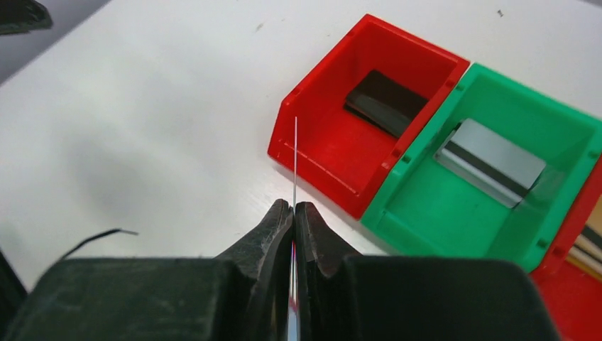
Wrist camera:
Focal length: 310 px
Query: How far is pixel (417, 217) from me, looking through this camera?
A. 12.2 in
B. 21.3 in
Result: A
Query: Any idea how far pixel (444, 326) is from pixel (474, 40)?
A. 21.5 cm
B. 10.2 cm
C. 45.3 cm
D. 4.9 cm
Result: C
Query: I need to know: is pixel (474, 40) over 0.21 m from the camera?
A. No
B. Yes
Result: B
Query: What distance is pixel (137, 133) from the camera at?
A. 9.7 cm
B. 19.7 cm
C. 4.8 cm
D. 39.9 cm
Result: D
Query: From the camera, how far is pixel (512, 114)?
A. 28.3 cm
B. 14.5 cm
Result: A
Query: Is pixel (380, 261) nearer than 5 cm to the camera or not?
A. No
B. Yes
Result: B
